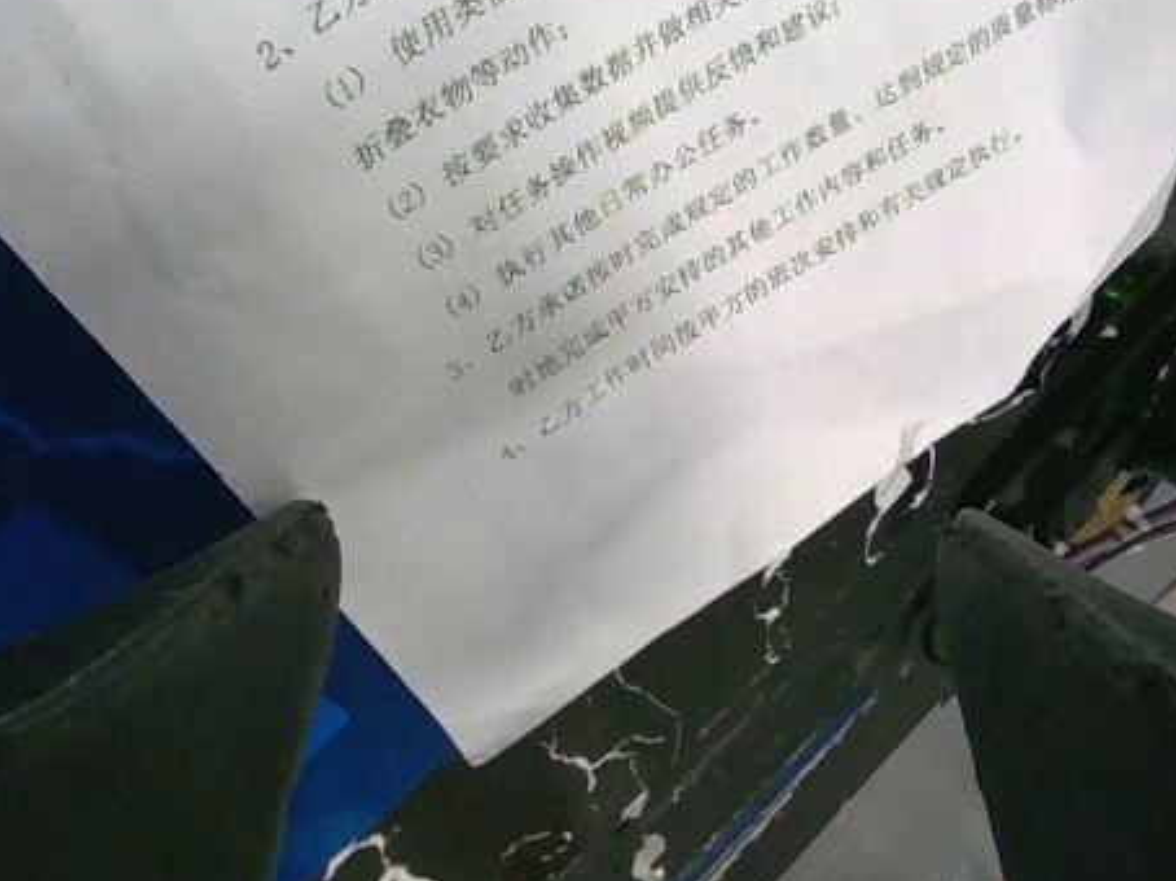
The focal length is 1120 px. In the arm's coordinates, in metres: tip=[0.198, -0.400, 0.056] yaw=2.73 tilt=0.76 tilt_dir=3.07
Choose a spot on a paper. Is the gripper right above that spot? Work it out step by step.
Paper: pixel (568, 110)
Where the gripper would land: (494, 412)
Gap right in the picture ~ 0.016 m
Gap up in the picture ~ 0.043 m
Picture right, in the arm's axes = (cos(yaw), sin(yaw)) = (cos(2.73), sin(2.73)) = (-0.916, 0.400)
Picture up, in the arm's axes = (-sin(yaw), cos(yaw)) = (-0.400, -0.916)
Move = gap right * picture right + gap up * picture up = 0.016 * (-0.916, 0.400) + 0.043 * (-0.400, -0.916) = (-0.032, -0.033) m
Goal = tip + move = (0.198, -0.400) + (-0.032, -0.033) = (0.166, -0.433) m
Distance to move = sqrt((-0.032)**2 + (-0.033)**2) = 0.046 m
Lined up (within 0.02 m)? 0.046 >= 0.02, so no
